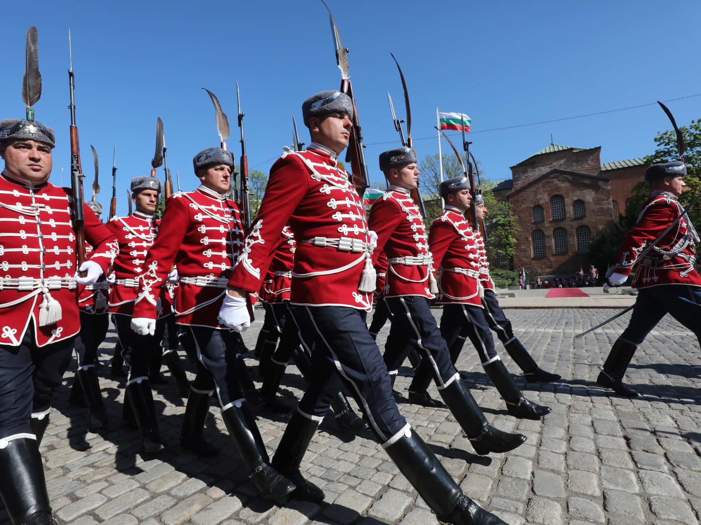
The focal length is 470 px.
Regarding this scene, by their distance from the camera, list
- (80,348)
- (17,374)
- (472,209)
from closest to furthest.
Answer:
(17,374), (80,348), (472,209)

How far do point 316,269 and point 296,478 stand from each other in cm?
117

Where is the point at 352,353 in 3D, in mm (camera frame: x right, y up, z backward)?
(11, -454, -2336)

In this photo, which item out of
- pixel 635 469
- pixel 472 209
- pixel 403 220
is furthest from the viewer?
pixel 472 209

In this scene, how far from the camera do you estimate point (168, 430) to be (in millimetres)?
3837

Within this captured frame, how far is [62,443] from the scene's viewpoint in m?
3.55

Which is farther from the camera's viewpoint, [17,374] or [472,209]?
[472,209]

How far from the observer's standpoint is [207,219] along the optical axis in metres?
3.13

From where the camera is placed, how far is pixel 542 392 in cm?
470

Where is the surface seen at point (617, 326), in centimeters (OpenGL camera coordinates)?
(540, -130, -968)

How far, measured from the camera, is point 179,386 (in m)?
5.14

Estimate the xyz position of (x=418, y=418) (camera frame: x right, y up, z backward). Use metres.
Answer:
(0.57, -1.32, -3.99)

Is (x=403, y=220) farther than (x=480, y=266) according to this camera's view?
No

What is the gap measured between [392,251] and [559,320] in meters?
9.09

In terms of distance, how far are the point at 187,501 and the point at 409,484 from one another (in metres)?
1.25

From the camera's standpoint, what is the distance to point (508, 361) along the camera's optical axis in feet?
21.4

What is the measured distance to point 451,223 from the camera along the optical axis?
4466 millimetres

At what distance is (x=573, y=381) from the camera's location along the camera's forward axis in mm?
5113

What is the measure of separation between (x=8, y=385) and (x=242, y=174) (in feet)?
14.6

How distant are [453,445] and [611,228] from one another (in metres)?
46.7

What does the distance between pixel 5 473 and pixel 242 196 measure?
14.0 ft

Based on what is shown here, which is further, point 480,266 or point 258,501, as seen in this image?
point 480,266

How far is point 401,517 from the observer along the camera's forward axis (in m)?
2.37
